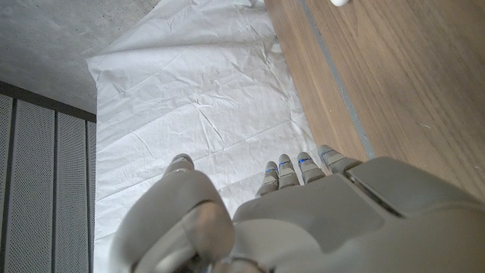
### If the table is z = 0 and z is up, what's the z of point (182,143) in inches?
Approx. 16.9 in

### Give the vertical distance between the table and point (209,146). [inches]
Approx. 13.3 in

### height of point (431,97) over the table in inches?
Approx. 0.0 in

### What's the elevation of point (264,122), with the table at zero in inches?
Approx. 5.2 in

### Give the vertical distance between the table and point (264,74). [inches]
Approx. 3.4 in

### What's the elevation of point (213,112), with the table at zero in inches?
Approx. 11.6 in

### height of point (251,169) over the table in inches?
Approx. 8.4 in

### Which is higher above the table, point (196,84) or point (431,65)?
Point (196,84)

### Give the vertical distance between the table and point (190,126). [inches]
Approx. 15.3 in

